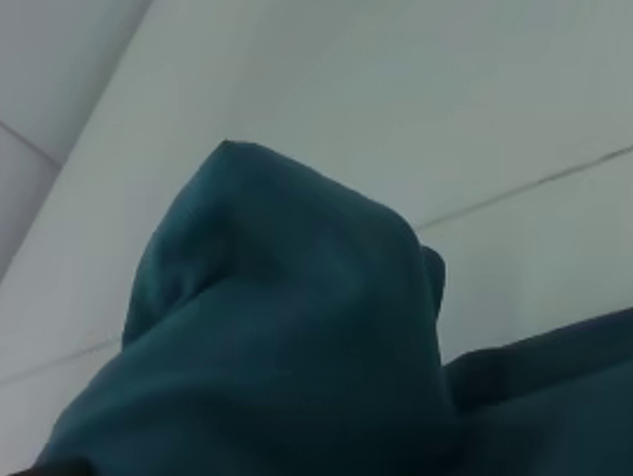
The distance from the camera to the spot at (392, 55) exceeds that to the spot at (355, 359) by 32.6 cm.
The spot at (256, 38) sits 90.1 cm from the camera.
The spot at (261, 83) lies at roughly 84.5 cm from the camera.
